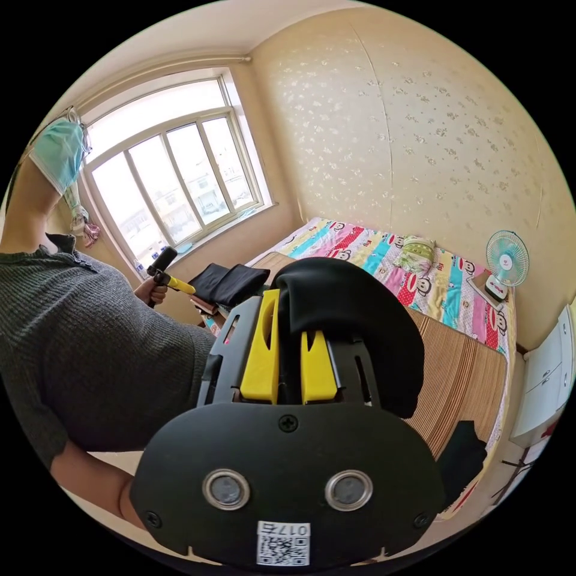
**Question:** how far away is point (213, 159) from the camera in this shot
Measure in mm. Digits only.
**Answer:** 2083

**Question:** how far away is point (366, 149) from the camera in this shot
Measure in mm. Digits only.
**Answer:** 1498

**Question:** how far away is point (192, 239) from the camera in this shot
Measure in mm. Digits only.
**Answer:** 2322

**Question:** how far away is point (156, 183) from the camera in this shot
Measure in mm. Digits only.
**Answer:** 1690

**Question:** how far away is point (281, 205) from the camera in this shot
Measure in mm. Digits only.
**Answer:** 2953

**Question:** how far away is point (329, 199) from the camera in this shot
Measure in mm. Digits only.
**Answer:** 2465

